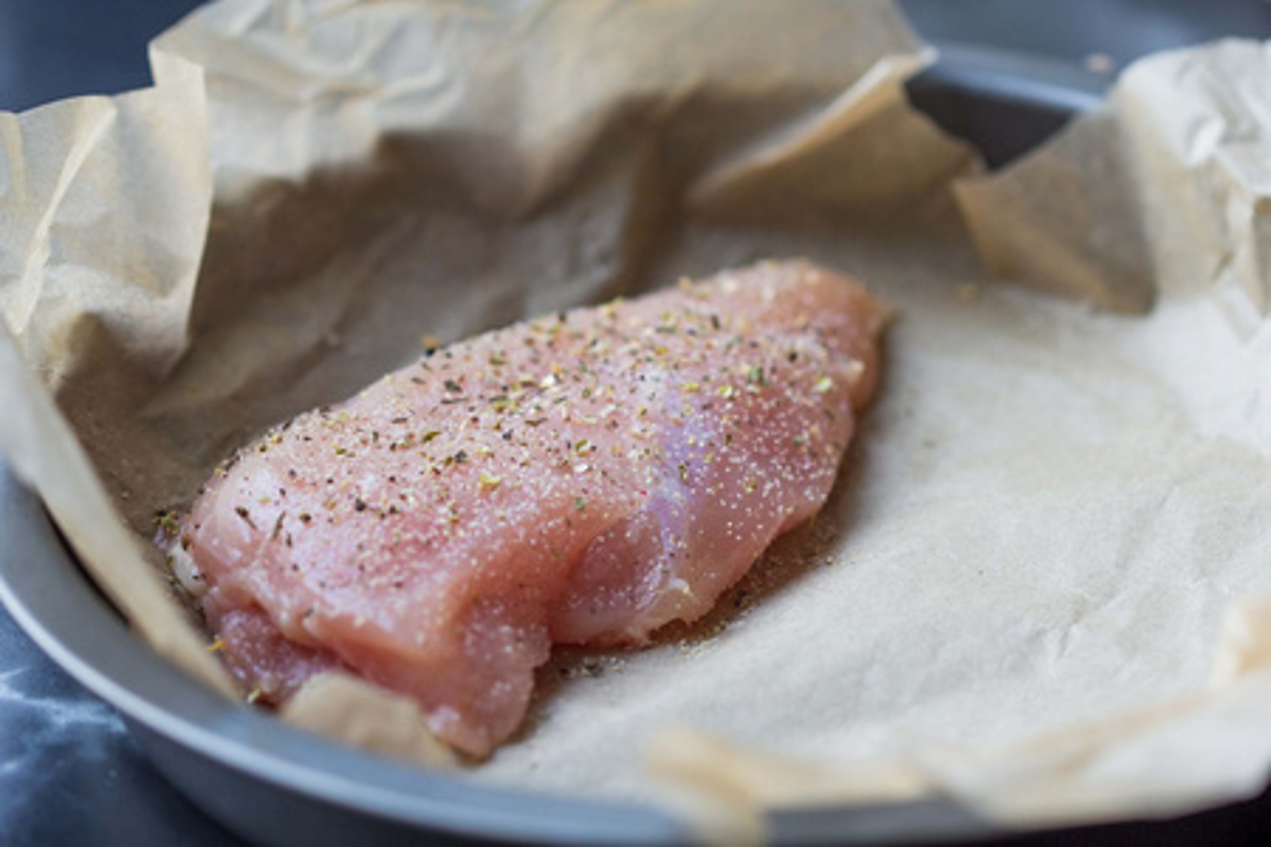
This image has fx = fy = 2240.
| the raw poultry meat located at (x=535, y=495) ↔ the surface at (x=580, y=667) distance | 38 millimeters |
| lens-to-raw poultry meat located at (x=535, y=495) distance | 479 millimeters |
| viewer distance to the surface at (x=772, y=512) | 502 millimeters |
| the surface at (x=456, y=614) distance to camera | 456 millimeters |
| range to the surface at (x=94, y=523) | 418 millimeters |
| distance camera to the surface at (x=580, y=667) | 472 millimeters |
